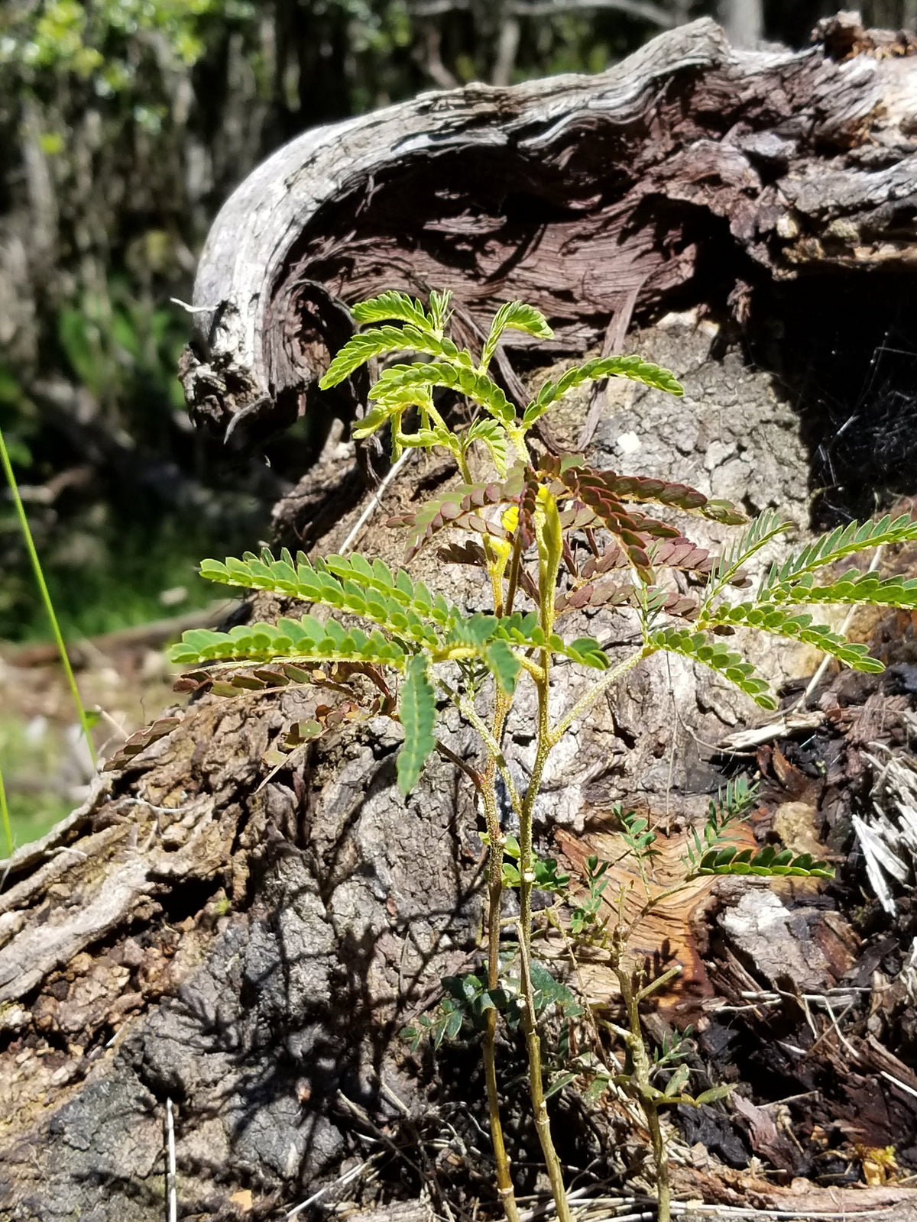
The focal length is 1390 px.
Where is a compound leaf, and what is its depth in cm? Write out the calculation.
Location: (795, 631)
Edge pixels: (717, 609), (880, 663)
Size in the image = √((880 − 717)² + (663 − 609)²) = 172 px
Real size ≈ 4.0 cm
Distance = focal length × real size / size in the image = 1390 × 4.0 / 172 = 32.3 cm
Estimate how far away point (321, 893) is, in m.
0.425
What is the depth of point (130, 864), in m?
0.445
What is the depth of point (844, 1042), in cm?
40.4
